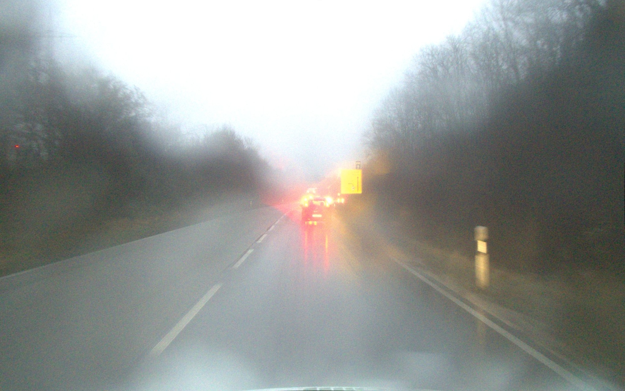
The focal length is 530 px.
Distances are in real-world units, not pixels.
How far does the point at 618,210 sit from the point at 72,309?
11225mm

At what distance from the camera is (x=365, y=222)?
57521mm

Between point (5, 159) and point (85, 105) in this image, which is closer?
point (5, 159)

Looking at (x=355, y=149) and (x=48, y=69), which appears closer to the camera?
(x=48, y=69)

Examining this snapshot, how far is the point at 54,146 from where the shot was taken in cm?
2227

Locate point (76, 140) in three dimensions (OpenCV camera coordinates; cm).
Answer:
(-1077, -222, 2352)

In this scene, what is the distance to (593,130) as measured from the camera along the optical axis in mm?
15831

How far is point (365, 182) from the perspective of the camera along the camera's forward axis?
57620 mm

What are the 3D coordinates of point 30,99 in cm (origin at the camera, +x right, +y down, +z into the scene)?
(-1106, -341, 2023)

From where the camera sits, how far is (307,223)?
92.0 ft

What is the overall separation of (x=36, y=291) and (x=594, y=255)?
40.3ft

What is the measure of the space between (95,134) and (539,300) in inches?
938

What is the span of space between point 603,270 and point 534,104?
676 cm

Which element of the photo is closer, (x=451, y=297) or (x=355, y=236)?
(x=451, y=297)

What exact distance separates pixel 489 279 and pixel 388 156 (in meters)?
47.5

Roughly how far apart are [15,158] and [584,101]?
20.4m

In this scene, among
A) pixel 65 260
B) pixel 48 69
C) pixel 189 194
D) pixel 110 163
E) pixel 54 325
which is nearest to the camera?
pixel 54 325

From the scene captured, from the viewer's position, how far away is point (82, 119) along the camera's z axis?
2617 centimetres

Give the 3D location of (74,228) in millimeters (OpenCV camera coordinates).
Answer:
(-8939, 1273, 19286)

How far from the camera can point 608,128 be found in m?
16.4

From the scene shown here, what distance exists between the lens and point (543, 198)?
17.5m

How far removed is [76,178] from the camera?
2600cm

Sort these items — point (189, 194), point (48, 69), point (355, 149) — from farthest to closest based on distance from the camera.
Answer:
point (355, 149), point (189, 194), point (48, 69)
